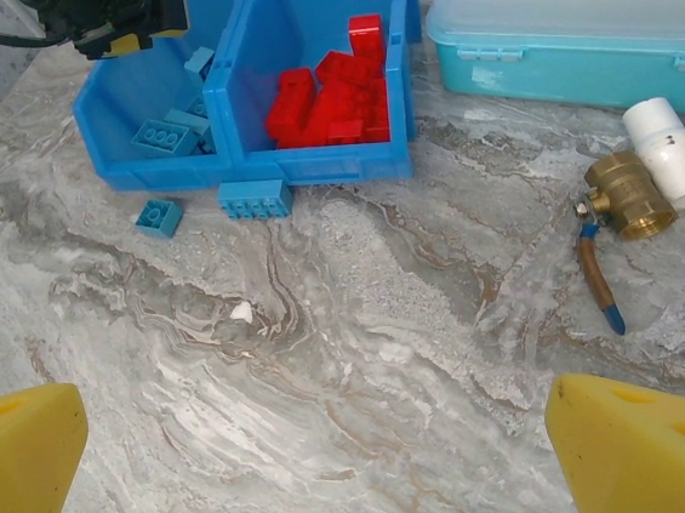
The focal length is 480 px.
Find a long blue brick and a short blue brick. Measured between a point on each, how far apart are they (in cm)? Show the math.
Long blue brick: at (256, 198), depth ≈ 42.3 cm
Short blue brick: at (159, 216), depth ≈ 46.1 cm
Gap in the image plane ≈ 10.0 cm
Depth gap = 46.1 - 42.3 = 3.8 cm
Distance = sqrt(gap in the image plane^2 + depth gap^2) = sqrt(10.0^2 + 3.8^2) = 10.7 cm
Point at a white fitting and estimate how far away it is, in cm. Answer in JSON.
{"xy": [663, 143], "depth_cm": 33.1}
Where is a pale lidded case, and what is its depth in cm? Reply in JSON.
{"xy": [564, 16], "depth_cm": 34.6}
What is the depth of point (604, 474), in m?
0.08
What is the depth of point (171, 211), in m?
0.46
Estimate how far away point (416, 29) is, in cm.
48.3
